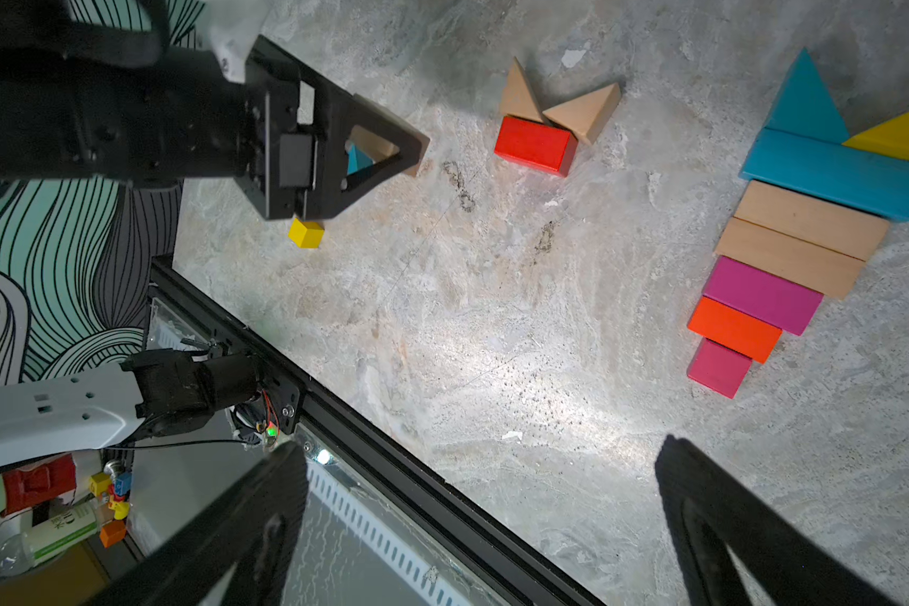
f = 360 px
Query: Suppose a sound pulse were emitted from the camera. Which would it hit sooner, the yellow cube at pixel (305,234) or the pink cube at pixel (717,369)?
Result: The pink cube
Query: If a text caption were centered exactly between the yellow cube at pixel (305,234) and the pink cube at pixel (717,369), on which side of the caption would the pink cube at pixel (717,369) be: right or left?
Result: Right
Query: Suppose the yellow cube at pixel (305,234) and the pink cube at pixel (717,369) swapped positions. From the camera's view, which side of the pink cube at pixel (717,369) would the yellow cube at pixel (305,234) sit on, right or left?
Result: Right
Query: Under the rule 'ignore the yellow cube at pixel (305,234) unless it is the nearer of it and the pink cube at pixel (717,369) to the lens', is the yellow cube at pixel (305,234) ignored?
Result: Yes
